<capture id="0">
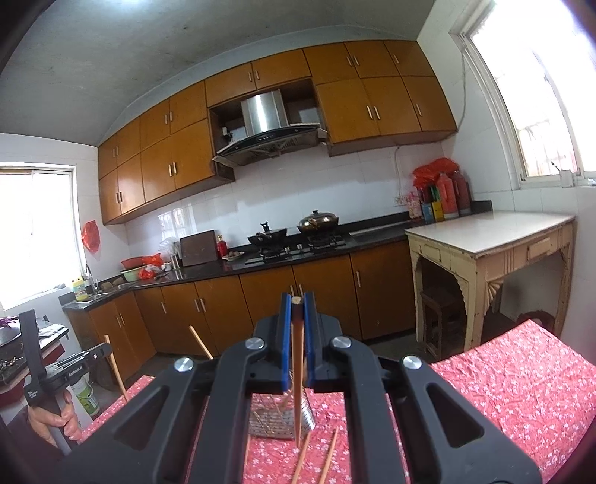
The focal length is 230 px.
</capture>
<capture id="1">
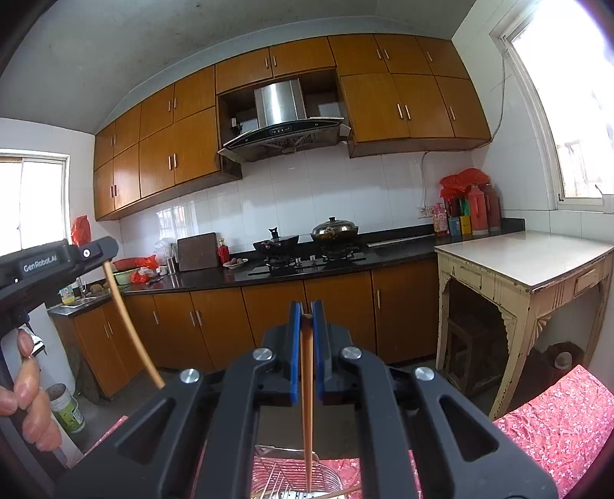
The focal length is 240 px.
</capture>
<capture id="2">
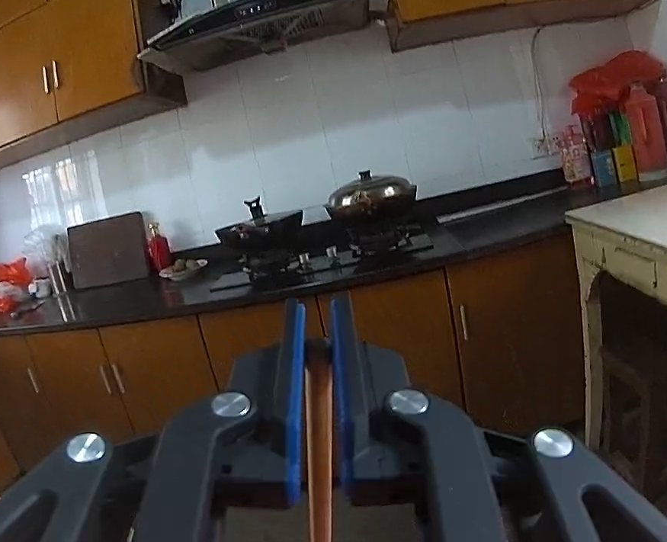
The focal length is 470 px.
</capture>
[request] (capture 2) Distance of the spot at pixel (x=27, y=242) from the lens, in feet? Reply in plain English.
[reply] The estimated depth of the spot at pixel (x=27, y=242) from the camera is 6.3 ft.
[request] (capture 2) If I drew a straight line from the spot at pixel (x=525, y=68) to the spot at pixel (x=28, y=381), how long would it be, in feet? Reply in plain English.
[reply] Going straight from the spot at pixel (x=525, y=68) to the spot at pixel (x=28, y=381) covers 7.7 ft.
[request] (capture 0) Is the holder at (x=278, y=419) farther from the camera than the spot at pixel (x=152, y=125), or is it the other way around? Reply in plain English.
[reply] Depth comparison of the holder at (x=278, y=419) and the spot at pixel (x=152, y=125): the farther is the spot at pixel (x=152, y=125).
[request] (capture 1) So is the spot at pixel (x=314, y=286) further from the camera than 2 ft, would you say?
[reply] Yes.
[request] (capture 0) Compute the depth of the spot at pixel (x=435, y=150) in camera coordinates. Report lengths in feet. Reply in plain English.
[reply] Looking through the camera, the spot at pixel (x=435, y=150) is about 5.8 ft away.
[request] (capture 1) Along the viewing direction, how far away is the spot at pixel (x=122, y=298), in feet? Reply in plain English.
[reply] The range from the camera to the spot at pixel (x=122, y=298) is 4.8 ft.
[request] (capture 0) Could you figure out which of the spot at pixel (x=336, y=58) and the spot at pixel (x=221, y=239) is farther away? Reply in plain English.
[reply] From the camera's viewpoint, the farther of the spot at pixel (x=336, y=58) and the spot at pixel (x=221, y=239) is the spot at pixel (x=221, y=239).
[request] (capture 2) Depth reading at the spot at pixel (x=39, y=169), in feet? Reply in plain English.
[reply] The spot at pixel (x=39, y=169) sits 6.3 ft from the camera.
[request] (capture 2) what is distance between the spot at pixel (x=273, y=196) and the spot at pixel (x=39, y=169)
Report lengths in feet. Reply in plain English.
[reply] The distance separating the spot at pixel (x=273, y=196) and the spot at pixel (x=39, y=169) is roughly 3.9 ft.
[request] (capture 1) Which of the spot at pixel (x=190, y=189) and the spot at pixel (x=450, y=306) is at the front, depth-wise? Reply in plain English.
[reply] Weighing the spot at pixel (x=190, y=189) against the spot at pixel (x=450, y=306) for camera distance, the nearer is the spot at pixel (x=450, y=306).
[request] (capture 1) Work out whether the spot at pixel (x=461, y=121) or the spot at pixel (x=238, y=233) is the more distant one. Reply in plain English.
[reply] Of the pair the spot at pixel (x=461, y=121) and the spot at pixel (x=238, y=233), the one farther out is the spot at pixel (x=238, y=233).
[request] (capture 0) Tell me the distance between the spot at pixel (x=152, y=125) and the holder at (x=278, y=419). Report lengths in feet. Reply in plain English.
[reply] The direct distance between the spot at pixel (x=152, y=125) and the holder at (x=278, y=419) works out to 7.8 ft.
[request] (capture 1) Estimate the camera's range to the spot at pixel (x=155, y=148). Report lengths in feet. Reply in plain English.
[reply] The distance from the camera to the spot at pixel (x=155, y=148) comes out to 4.9 ft.
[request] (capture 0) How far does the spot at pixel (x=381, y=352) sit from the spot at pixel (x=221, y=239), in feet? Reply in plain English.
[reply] In the real scene, the spot at pixel (x=221, y=239) and the spot at pixel (x=381, y=352) are separated by 5.4 ft, point to point.
